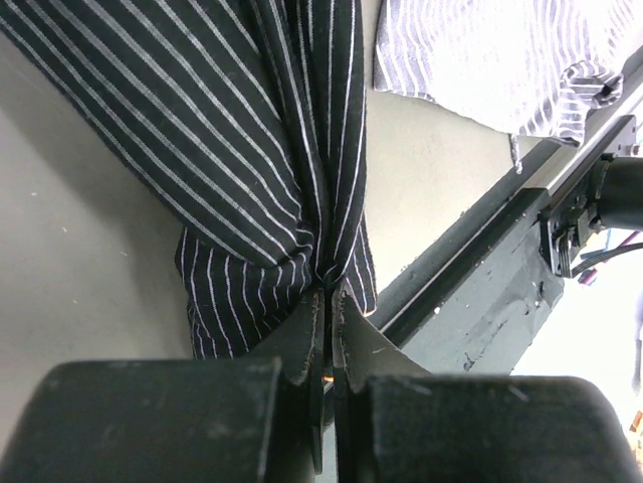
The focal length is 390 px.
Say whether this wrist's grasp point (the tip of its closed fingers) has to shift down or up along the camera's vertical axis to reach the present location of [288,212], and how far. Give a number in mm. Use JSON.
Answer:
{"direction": "up", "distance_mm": 29}

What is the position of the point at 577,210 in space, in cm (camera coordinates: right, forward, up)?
(21.0, 32.6, 2.6)

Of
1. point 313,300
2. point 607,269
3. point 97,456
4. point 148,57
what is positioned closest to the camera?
point 97,456

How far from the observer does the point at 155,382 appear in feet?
0.109

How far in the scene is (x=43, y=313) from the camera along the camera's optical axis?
0.364 ft

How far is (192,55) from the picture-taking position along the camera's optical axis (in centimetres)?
10.5

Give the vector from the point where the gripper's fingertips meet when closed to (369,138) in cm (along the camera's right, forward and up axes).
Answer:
(1.8, 2.8, 6.6)

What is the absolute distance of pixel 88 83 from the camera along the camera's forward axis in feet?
0.317

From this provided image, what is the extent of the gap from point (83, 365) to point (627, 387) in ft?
2.625

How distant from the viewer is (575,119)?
0.861ft

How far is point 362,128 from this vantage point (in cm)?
13.4

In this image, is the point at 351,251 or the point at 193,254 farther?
the point at 351,251

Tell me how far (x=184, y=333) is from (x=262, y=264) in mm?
44

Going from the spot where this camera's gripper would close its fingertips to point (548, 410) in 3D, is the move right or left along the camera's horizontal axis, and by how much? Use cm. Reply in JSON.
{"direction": "right", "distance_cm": 1.7}

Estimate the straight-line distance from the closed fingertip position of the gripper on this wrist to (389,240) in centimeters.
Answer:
6.2

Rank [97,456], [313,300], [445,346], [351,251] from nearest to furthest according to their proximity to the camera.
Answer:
[97,456]
[313,300]
[351,251]
[445,346]

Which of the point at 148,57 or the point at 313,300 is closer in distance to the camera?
the point at 148,57

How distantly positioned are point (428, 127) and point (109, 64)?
0.151 m

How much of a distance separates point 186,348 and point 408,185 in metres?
0.129

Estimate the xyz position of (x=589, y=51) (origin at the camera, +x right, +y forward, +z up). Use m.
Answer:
(0.175, 0.259, 0.127)

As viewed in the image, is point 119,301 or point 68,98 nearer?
point 68,98

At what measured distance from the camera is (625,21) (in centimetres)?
28.1

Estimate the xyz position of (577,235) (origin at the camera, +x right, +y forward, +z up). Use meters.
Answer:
(0.214, 0.332, 0.005)

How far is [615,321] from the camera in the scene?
19.72 inches

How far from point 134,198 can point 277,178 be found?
0.045 meters

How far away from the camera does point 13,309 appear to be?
106 mm

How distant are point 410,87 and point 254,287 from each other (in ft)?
0.379
